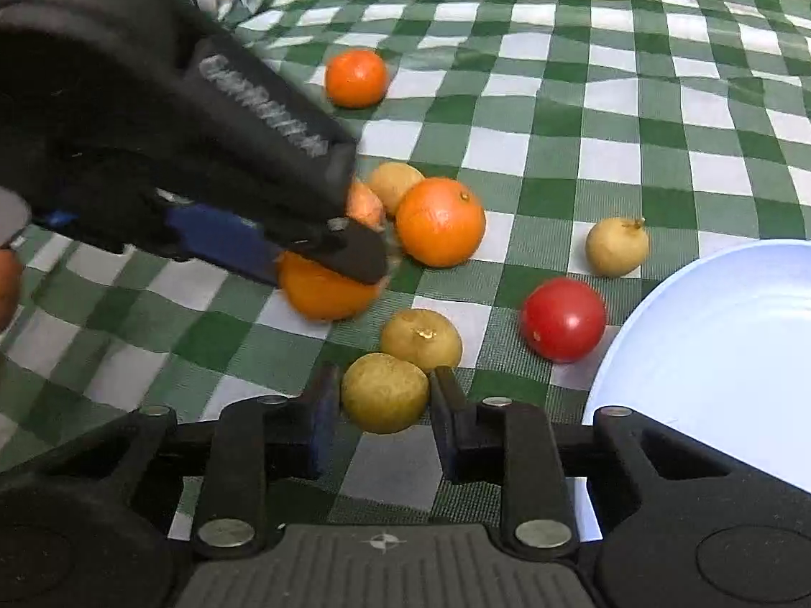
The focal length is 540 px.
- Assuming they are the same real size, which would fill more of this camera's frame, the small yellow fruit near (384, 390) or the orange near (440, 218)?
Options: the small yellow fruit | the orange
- the small yellow fruit
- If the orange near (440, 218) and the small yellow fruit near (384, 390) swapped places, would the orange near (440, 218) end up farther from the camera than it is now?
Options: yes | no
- no
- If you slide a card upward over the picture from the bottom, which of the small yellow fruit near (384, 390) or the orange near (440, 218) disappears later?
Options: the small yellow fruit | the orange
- the orange
